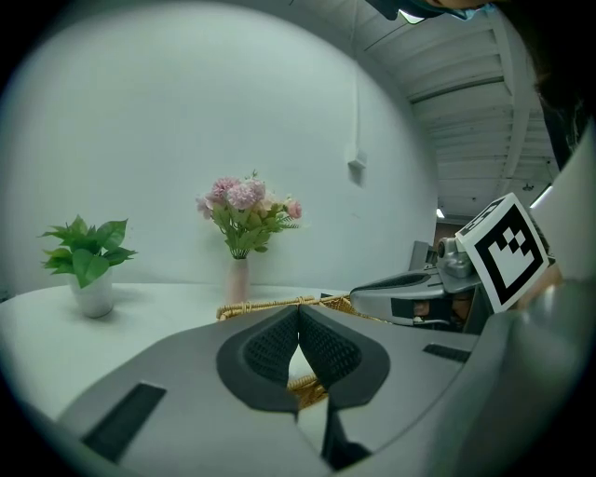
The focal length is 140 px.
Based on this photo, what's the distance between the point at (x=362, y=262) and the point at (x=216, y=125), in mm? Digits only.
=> 882
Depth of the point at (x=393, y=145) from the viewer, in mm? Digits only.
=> 795
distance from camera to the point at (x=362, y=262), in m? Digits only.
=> 0.736
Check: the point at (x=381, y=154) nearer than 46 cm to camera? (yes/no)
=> no
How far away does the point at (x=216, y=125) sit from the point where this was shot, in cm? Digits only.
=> 33.3
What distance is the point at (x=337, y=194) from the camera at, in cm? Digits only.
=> 58.9
